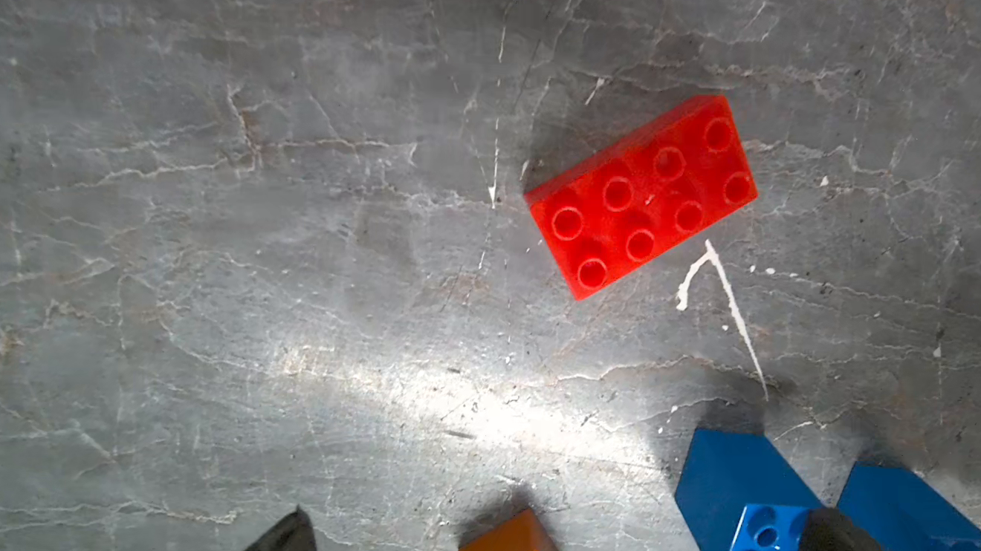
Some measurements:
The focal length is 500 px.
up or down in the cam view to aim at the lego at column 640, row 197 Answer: up
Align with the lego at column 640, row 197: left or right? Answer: right
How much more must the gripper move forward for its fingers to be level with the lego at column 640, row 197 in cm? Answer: 7.6
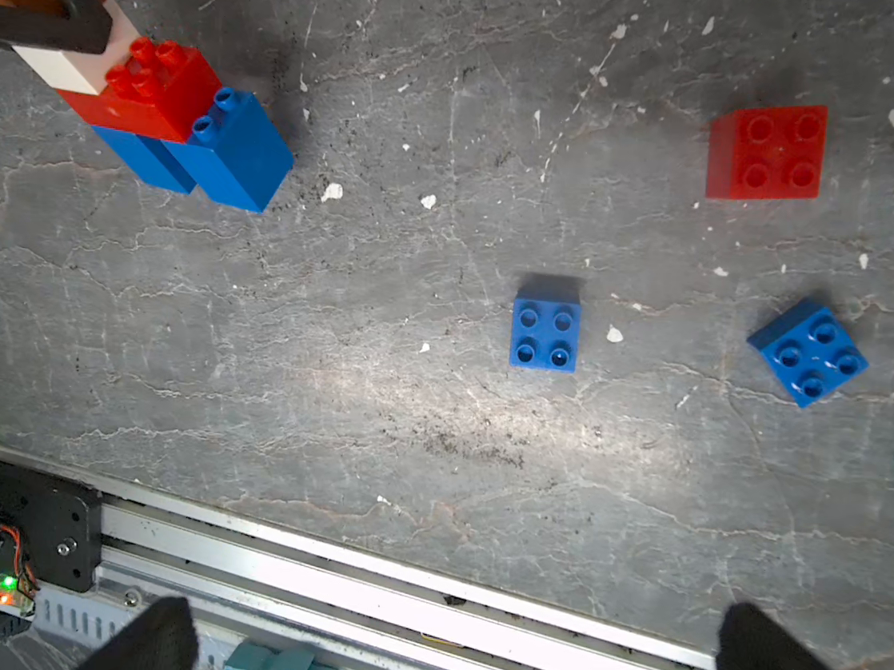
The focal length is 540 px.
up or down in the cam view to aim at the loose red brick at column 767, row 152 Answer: up
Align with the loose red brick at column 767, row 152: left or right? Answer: right
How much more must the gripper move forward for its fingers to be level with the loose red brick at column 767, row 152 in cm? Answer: 14.9
